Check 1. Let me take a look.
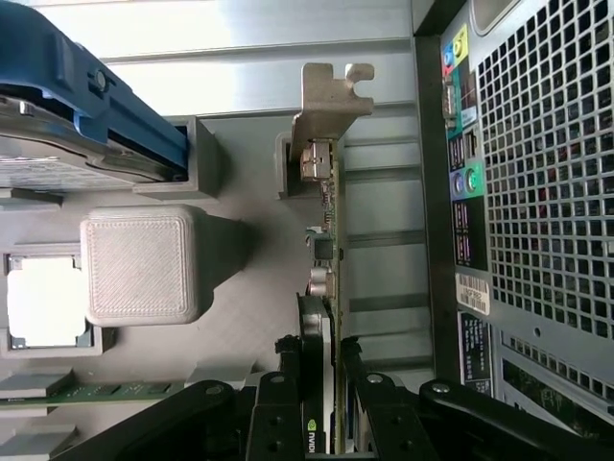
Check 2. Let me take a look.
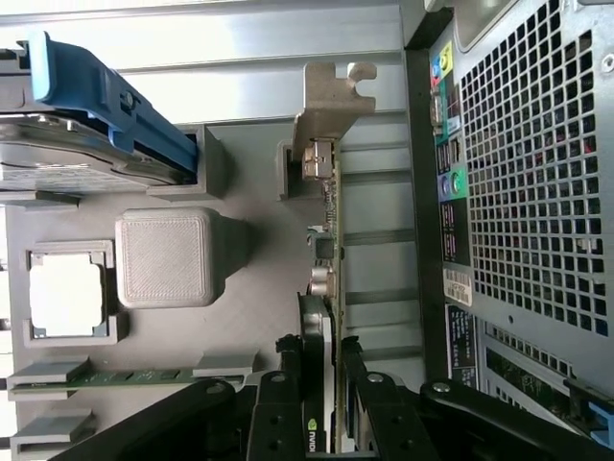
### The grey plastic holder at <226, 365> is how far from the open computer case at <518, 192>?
18.4 centimeters.

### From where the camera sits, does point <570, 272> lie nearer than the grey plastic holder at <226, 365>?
Yes.

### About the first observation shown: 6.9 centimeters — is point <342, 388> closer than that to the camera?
No.

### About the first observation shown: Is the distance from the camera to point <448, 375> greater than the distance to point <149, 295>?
Yes.

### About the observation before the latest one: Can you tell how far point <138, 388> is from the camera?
21.7 centimeters.

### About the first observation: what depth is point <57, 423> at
22.9 centimeters.

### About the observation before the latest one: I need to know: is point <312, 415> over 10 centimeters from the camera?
Yes.

